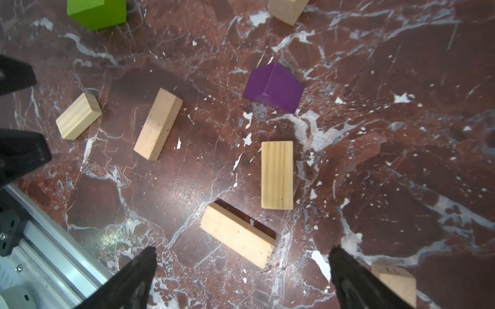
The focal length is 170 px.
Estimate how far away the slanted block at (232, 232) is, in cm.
16.4
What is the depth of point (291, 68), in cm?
17.9
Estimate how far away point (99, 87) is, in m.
0.242
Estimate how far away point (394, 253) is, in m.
0.152
